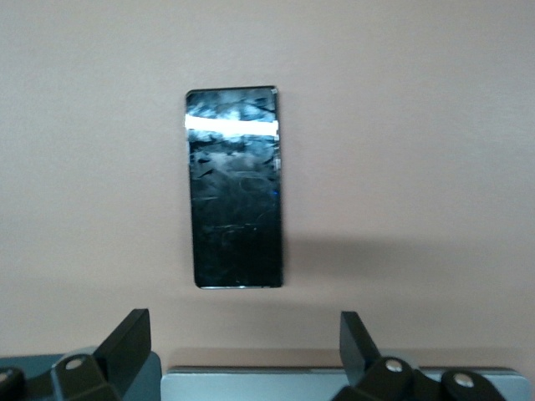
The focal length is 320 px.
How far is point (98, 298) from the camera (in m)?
0.273
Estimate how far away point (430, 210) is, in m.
0.261
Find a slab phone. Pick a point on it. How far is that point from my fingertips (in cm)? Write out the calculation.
Where the fingertips would meet: at (248, 319), depth ~ 16.4 cm
Slab phone: at (235, 188), depth ~ 25.6 cm
Forward = object depth - fingertip depth = 25.6 - 16.4 = 9.2 cm
Right of the fingertips ~ -1.6 cm
Down from the fingertips ~ -7.0 cm
Straight-line distance = sqrt(forward**2 + right**2 + down**2) = sqrt(9.2**2 + (-1.6)**2 + (-7.0)**2) = 11.7 cm
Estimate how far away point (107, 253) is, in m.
0.270
